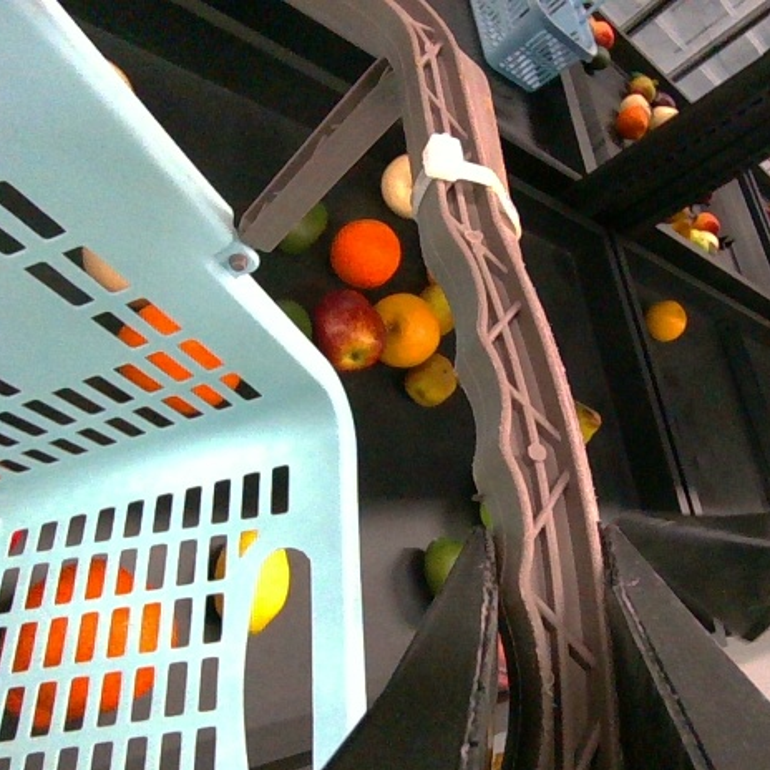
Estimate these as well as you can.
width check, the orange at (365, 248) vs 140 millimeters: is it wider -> No
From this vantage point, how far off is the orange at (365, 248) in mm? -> About 720 millimeters
